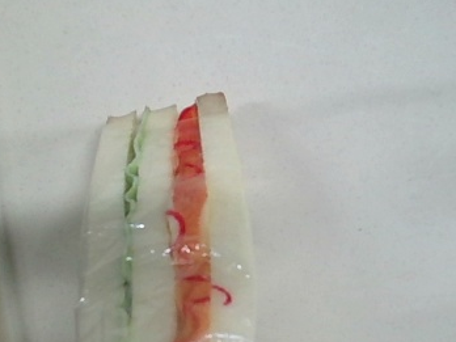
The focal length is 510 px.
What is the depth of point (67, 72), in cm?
20.8
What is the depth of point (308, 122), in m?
0.218
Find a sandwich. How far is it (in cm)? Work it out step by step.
Position in the image: (167, 315)
Endpoints: (77, 315), (254, 315)
Size in pixels = 254 − 77 = 177 px
Real size ≈ 4.8 cm
Depth = focal length × real size ÷ size in pixels = 510 × 4.8 ÷ 177 = 13.8 cm
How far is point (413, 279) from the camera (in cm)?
23.1
